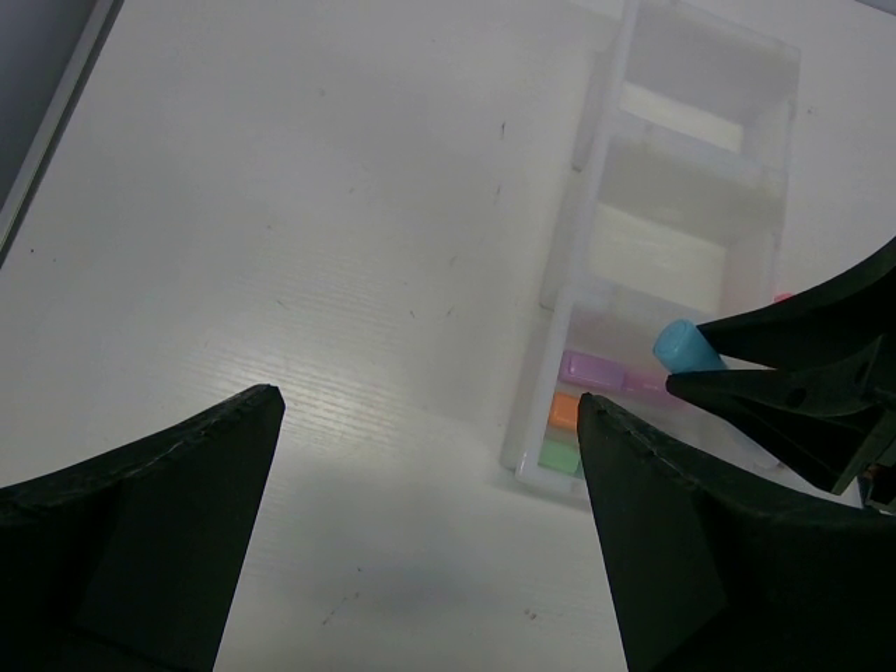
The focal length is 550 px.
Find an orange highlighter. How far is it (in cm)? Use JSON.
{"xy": [564, 406], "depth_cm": 37.8}
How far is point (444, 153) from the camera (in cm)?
42.1
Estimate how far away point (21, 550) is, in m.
0.061
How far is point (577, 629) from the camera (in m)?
0.366
